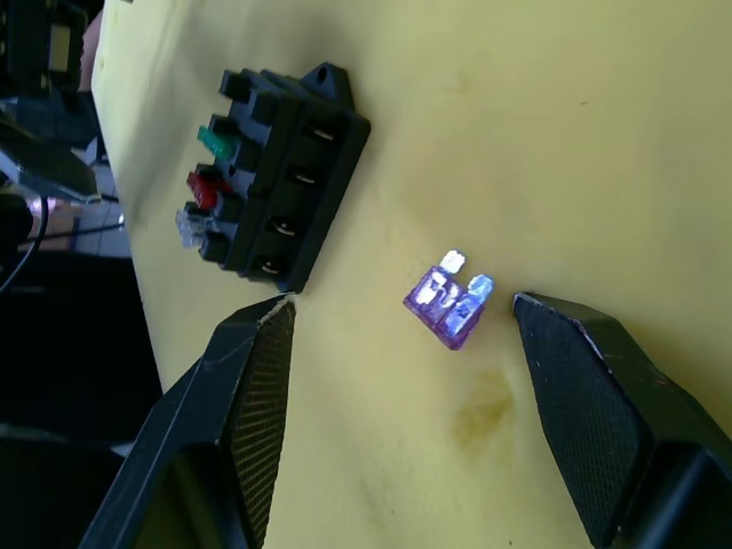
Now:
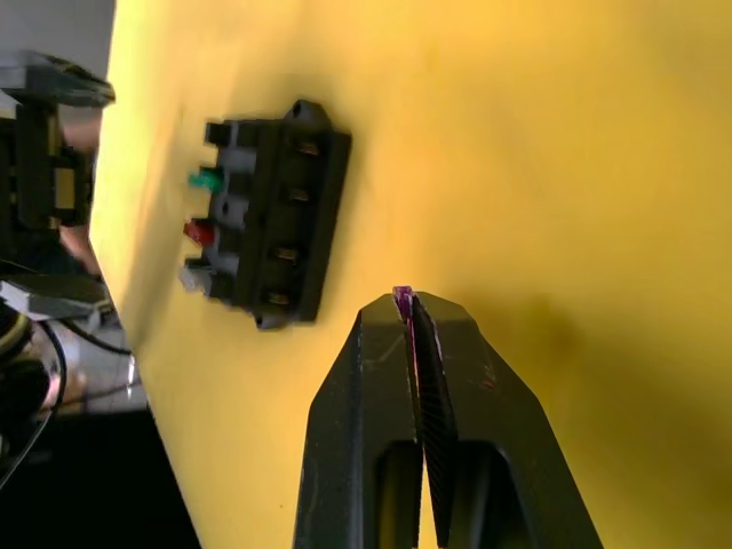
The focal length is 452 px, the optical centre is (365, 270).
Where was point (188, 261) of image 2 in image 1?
[188, 205]
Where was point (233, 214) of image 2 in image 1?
[239, 179]
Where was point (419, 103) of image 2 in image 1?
[442, 132]
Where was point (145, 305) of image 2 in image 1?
[144, 188]
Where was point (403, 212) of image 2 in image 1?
[400, 234]
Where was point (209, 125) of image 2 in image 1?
[227, 74]
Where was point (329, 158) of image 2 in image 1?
[343, 147]
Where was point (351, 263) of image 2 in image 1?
[343, 255]
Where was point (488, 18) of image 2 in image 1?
[533, 81]
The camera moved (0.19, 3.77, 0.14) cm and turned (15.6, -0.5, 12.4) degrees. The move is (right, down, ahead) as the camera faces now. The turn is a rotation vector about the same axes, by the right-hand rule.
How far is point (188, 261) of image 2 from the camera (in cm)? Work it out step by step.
Match in image 1: (188, 205)
Lens distortion: small
With the camera's turn undone = (188, 205) rotated by (-15.6, 0.5, -12.4) degrees = (194, 367)
Shift in y = 367 − 261 = 106 px
Pixels from centre = 367 − 270 = 97 px
Depth = (focal length × move down − pixels from centre × move ahead) / shift = (452 × 3.77 − 97 × 0.14) / 106 = (1704.04 − 13.58) / 106 = 1690.46 / 106 = 15.9 cm
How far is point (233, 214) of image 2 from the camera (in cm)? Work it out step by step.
Match in image 1: (239, 179)
Lens distortion: small
With the camera's turn undone = (239, 179) rotated by (-15.6, 0.5, -12.4) degrees = (241, 331)
Shift in y = 331 − 214 = 117 px
Pixels from centre = 331 − 270 = 61 px
Depth = (focal length × move down − pixels from centre × move ahead) / shift = (452 × 3.77 − 61 × 0.14) / 117 = (1704.04 − 8.54) / 117 = 1695.5 / 117 = 14.5 cm
